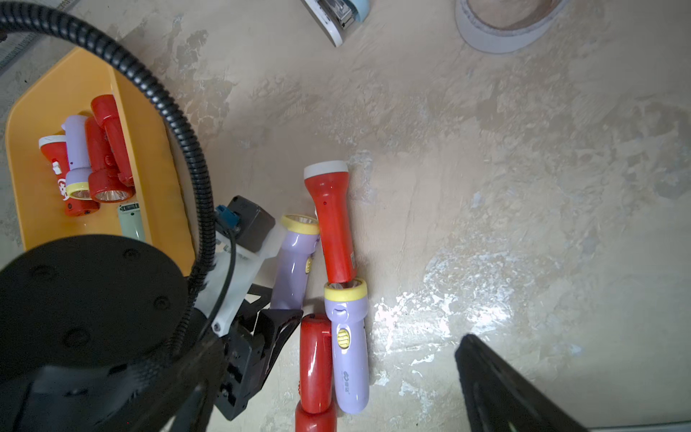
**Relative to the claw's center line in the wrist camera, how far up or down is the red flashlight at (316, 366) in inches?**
Down by 6.6 inches

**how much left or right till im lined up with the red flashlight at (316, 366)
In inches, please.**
Left by 1.1 inches

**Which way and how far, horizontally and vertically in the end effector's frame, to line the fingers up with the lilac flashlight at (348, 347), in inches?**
Right by 0.2 inches / down by 5.2 inches

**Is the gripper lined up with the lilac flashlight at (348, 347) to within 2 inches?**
No

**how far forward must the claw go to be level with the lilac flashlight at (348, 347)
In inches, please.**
3.9 inches

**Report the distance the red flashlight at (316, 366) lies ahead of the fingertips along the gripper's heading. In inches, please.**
4.1 inches

